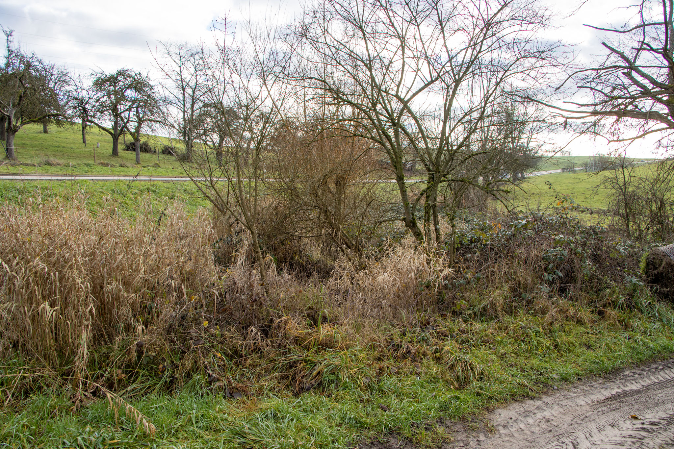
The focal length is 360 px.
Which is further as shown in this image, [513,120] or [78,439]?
[513,120]

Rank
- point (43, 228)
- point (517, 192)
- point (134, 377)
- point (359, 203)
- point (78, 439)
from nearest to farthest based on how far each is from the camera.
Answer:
1. point (78, 439)
2. point (134, 377)
3. point (43, 228)
4. point (359, 203)
5. point (517, 192)

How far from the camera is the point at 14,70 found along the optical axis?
76.2ft

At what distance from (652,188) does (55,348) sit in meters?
10.8

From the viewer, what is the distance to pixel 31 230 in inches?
167

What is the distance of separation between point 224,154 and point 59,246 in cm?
263

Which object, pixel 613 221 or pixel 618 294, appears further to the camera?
pixel 613 221

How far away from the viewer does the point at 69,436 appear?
2695 millimetres

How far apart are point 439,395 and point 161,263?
3.57m

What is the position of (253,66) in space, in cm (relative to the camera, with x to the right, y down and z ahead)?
(-126, -239, 540)

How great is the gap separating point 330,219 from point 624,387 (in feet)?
16.5

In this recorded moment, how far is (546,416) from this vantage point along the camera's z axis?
3252 mm

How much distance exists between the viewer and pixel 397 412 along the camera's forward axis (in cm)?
317

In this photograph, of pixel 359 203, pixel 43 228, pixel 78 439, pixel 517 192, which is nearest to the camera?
pixel 78 439

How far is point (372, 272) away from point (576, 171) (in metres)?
7.68

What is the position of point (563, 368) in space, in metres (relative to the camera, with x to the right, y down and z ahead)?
(2.56, 1.62, 4.03)

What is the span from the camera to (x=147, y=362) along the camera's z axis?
371 centimetres

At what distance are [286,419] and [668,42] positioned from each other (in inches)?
335

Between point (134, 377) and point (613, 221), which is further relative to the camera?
point (613, 221)

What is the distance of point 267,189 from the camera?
724 centimetres

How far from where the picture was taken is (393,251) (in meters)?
7.27

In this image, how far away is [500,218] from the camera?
327 inches

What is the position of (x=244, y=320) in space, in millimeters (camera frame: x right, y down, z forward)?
(-1157, 1204, 4461)
